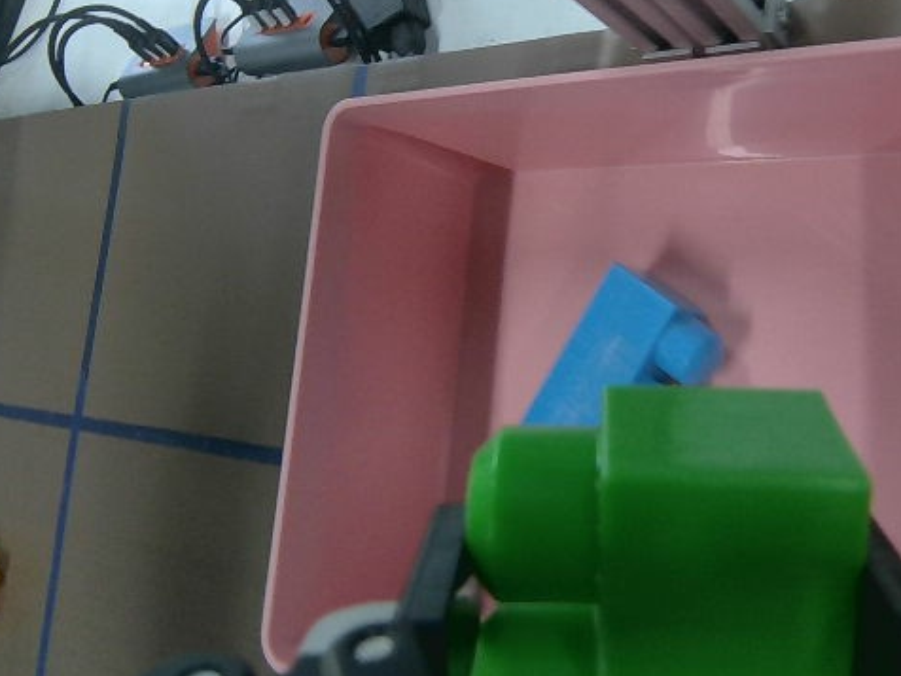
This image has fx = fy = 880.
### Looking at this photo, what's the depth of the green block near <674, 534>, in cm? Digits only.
11.4

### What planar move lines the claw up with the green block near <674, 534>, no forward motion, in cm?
right 0.0, then up 2.3

